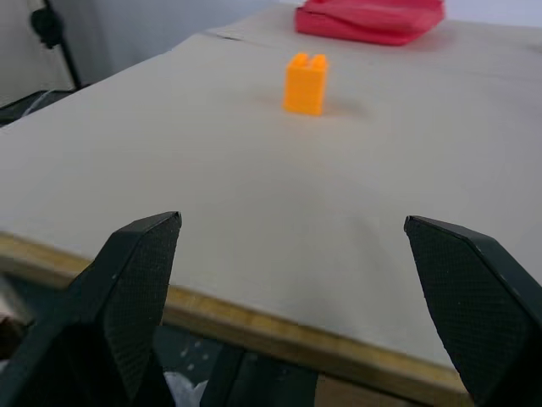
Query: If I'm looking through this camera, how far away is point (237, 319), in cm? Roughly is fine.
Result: 13
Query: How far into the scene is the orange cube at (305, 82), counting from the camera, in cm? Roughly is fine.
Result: 26
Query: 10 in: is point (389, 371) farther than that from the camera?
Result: no
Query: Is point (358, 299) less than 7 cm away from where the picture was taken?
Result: no
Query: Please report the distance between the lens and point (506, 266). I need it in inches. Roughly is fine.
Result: 3
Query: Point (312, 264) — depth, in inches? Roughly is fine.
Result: 6
